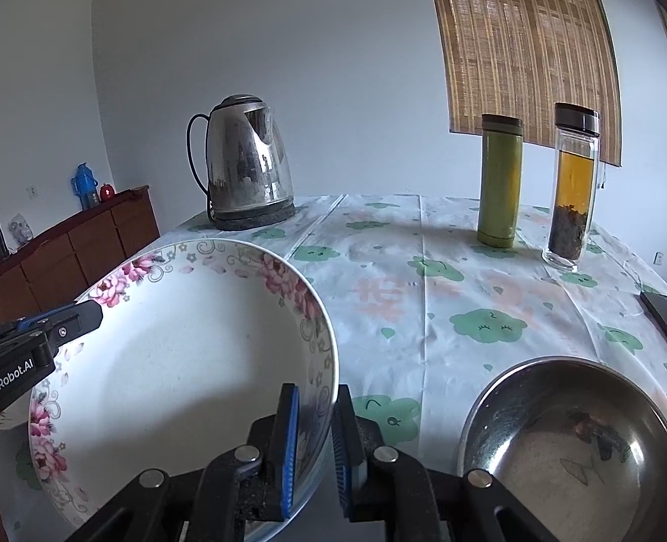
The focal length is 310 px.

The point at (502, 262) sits 352 mm from the camera.
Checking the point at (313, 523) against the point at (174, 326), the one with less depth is the point at (313, 523).
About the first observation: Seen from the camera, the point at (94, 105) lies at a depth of 1752 mm.
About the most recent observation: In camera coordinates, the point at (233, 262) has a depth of 177 mm.
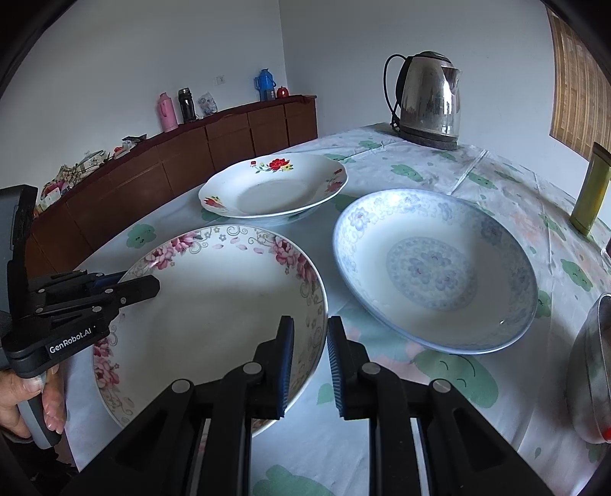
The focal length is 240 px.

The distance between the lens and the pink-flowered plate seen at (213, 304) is 166 mm.
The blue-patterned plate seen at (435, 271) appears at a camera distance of 172 mm.
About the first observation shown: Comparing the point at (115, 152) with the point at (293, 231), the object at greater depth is the point at (115, 152).
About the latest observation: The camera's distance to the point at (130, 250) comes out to 233 mm.
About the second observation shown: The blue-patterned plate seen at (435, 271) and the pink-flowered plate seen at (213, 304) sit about 178 mm from each other.
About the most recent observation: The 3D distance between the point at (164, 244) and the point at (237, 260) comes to 70 mm.
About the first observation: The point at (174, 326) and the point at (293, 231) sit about 333 mm from each other.
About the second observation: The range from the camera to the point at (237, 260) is 186 mm.
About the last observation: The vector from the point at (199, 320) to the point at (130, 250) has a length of 172 mm.
